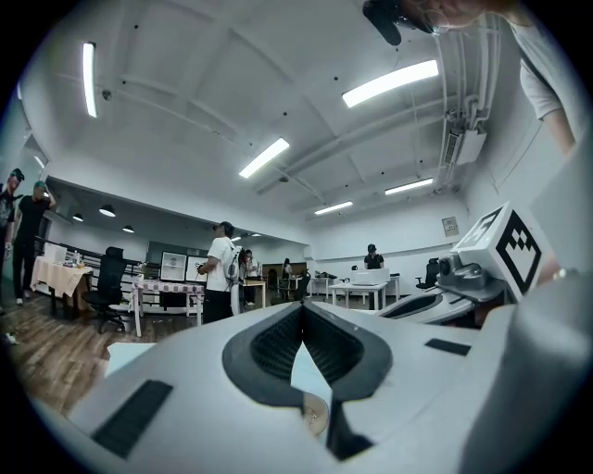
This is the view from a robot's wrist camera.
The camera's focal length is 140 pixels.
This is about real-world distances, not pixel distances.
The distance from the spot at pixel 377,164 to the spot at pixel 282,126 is 2.36 metres.
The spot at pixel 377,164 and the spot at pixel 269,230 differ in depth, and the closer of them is the spot at pixel 377,164.
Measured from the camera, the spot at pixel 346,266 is 4.90 metres away.
